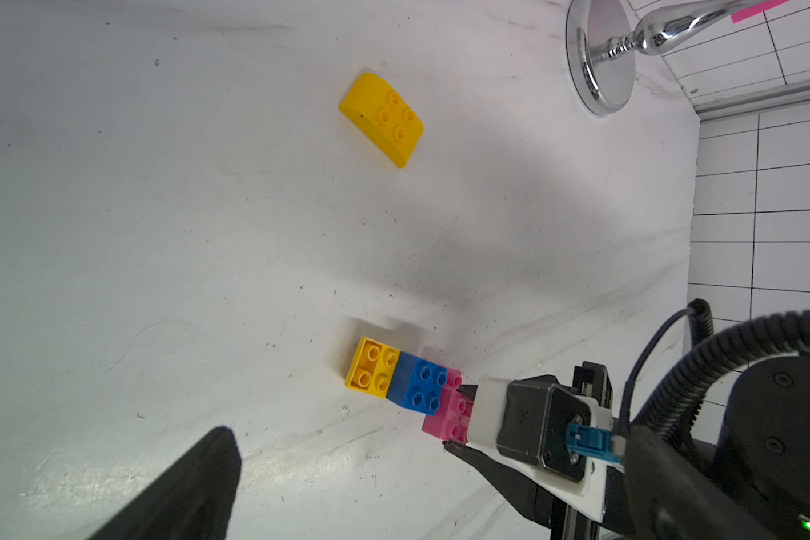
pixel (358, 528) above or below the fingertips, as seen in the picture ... below
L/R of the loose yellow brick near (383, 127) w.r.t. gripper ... left
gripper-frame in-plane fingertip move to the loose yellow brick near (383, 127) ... 2.9 cm to the left, then 2.4 cm up
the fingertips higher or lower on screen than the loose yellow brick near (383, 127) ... lower
